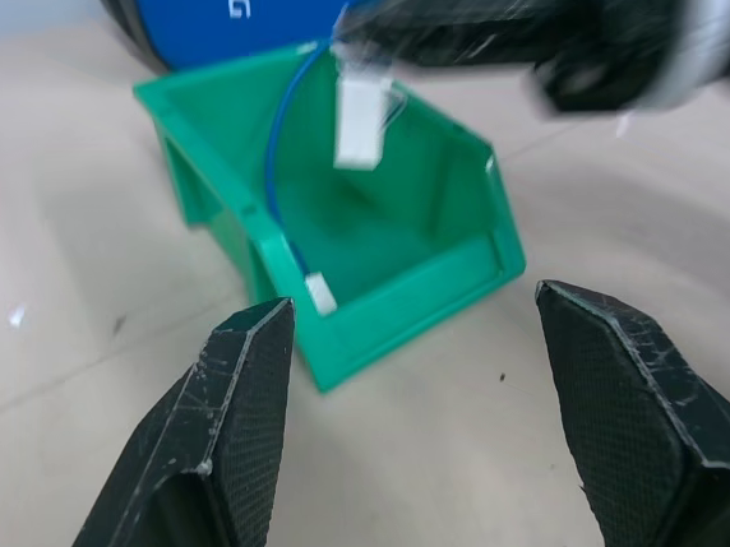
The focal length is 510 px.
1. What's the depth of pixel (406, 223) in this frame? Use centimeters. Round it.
The camera is 29 centimeters from pixel (406, 223).
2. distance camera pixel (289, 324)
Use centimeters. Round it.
It's roughly 10 centimeters from the lens.
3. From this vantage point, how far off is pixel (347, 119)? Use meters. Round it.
Depth: 0.19 meters.
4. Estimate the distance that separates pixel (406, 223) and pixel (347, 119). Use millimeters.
Approximately 107 millimeters.
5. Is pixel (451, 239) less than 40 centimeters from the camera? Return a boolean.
True
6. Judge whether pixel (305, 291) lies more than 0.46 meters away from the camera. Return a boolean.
False
